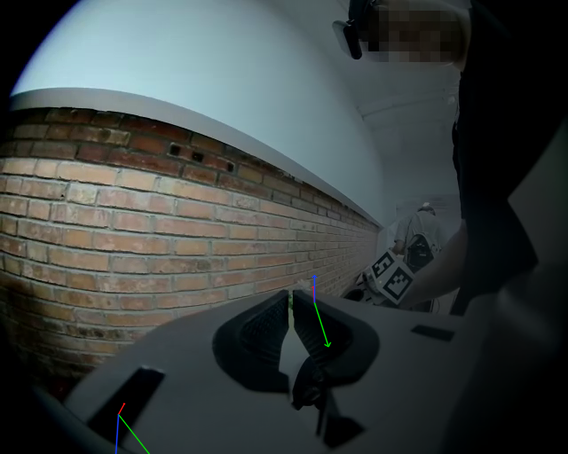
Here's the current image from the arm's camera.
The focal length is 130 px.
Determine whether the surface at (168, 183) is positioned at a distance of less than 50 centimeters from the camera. Yes
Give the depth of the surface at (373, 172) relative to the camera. 159.5 centimeters
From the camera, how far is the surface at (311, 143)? 55.3 centimeters
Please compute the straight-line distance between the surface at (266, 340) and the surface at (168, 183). 46.0 centimeters
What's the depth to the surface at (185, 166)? 34.2 centimeters
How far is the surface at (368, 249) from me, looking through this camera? 198.3 centimeters
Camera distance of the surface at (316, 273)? 86.0 centimeters
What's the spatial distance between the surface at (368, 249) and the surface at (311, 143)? 204.9 centimeters
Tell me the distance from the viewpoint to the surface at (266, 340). 7.2 centimeters
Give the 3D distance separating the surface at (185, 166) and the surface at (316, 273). 89.4 centimeters
